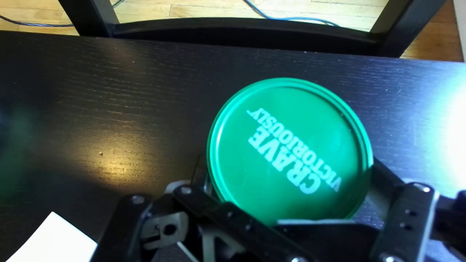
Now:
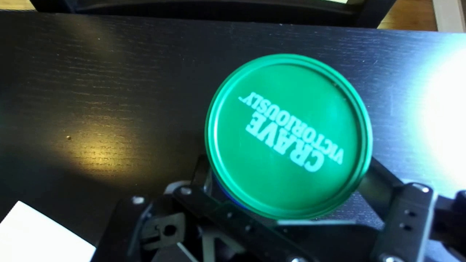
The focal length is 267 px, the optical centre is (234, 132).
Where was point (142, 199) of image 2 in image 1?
on the gripper
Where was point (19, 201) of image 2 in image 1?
[52, 212]
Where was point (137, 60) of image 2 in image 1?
[167, 82]
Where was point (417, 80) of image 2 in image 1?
[441, 110]
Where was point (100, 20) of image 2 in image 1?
[135, 45]
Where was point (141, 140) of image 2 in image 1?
[167, 159]
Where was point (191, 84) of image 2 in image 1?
[217, 107]
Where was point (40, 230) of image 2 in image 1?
[69, 241]
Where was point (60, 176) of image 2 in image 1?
[91, 190]
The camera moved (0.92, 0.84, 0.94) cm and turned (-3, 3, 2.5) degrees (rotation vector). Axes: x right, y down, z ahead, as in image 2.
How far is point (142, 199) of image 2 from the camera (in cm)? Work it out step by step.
In image 1: it moves with the camera, so can't triangulate
Estimated depth ≈ 10.8 cm
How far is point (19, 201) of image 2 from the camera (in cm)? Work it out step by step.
In image 1: (52, 212)
Lens distortion: small
Without the rotation = (52, 212) rotated by (3, -3, -2.5) degrees = (37, 208)
Disparity in x = 37 − 19 = 18 px
Pixels from centre = 37 − 234 = -197 px
Depth = (focal length × move right − pixels from centre × move ahead) / disparity = (267 × 0.92 − (-197) × 0.94) / 18 = (245.64 − (-185.18)) / 18 = 430.82 / 18 = 23.9 cm
